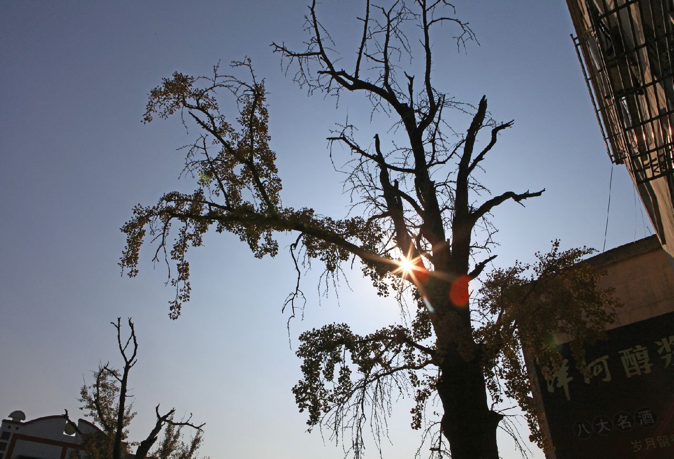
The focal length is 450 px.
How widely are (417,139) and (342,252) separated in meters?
2.99

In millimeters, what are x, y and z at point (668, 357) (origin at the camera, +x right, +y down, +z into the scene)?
(8881, 3428, 12094)

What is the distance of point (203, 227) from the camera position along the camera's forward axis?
9188 millimetres

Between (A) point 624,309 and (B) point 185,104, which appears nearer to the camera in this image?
(B) point 185,104

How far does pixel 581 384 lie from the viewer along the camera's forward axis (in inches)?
524

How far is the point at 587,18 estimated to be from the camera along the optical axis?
26.1 ft

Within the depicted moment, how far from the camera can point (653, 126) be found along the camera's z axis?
6.41 meters

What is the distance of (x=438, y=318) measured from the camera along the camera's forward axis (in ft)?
24.6

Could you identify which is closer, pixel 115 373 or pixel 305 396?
pixel 305 396

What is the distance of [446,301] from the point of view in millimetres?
7648

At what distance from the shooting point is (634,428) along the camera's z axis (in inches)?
474

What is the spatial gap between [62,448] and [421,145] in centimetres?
3387

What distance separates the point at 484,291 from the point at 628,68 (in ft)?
16.0

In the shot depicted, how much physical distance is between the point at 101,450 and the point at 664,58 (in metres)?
25.6

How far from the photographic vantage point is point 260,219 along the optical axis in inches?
332

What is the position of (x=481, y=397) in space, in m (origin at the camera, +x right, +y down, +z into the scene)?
(2.25, 2.62, 7.06)

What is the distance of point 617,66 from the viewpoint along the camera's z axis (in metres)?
5.03

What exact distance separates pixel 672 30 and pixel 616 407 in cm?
1113

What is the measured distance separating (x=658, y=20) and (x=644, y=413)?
430 inches

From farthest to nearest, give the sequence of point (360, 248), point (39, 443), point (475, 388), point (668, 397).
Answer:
point (39, 443) → point (668, 397) → point (360, 248) → point (475, 388)

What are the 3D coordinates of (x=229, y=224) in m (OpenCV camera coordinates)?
(-2.11, -0.10, 8.85)

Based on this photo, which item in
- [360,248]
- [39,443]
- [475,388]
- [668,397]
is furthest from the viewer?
[39,443]
